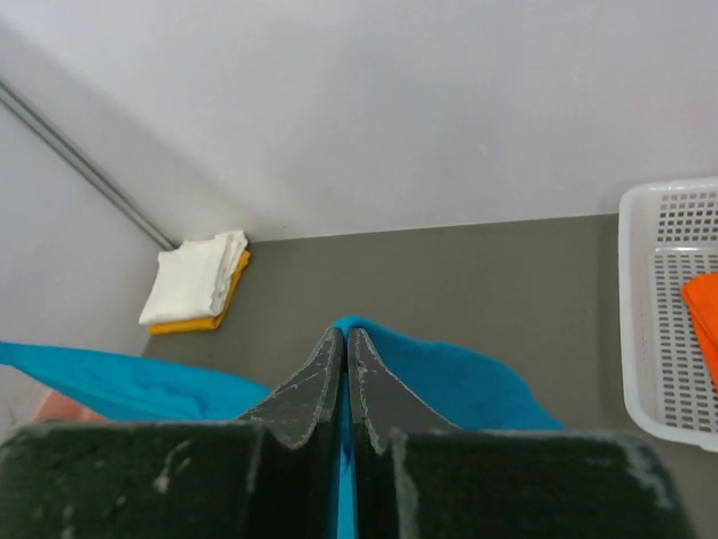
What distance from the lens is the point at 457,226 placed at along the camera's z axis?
0.833 metres

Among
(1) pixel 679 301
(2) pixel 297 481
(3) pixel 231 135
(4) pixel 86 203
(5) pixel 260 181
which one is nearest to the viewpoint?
(2) pixel 297 481

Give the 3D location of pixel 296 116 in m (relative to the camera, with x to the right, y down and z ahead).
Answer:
(-0.099, -0.242, 0.712)

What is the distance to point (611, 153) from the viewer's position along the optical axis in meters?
0.642

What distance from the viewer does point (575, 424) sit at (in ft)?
1.844

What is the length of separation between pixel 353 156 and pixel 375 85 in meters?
0.143

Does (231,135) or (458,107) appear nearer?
(458,107)

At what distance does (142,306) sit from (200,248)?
0.671ft

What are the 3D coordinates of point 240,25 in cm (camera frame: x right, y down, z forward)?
(-16.0, -32.9, 60.5)

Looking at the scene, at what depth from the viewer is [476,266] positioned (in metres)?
0.762

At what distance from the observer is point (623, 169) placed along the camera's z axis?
25.93 inches

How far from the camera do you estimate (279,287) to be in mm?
911

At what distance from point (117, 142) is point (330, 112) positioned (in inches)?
17.60

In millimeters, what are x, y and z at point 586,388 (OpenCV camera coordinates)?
(298, 155, 583)

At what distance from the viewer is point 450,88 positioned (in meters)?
0.616

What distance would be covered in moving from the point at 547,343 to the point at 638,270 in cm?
15.3

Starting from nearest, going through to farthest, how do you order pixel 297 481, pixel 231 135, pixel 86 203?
pixel 297 481
pixel 231 135
pixel 86 203

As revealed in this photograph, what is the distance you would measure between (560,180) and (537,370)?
0.299 metres

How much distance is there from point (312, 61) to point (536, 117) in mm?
320

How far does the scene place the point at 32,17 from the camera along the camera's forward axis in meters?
0.664

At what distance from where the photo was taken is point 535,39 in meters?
0.538

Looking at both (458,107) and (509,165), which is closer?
(458,107)

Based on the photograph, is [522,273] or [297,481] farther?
[522,273]
